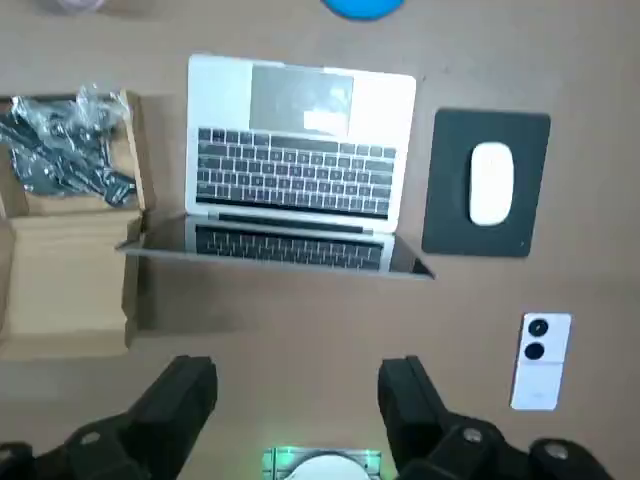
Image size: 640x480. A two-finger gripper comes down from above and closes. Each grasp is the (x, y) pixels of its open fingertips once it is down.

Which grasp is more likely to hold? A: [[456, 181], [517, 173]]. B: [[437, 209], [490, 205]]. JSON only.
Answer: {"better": "A", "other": "finger_hits_object"}

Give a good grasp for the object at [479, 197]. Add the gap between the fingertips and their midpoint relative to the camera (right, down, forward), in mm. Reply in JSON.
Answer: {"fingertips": [[460, 184], [514, 183]], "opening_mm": 78, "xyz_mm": [232, -86, 546]}

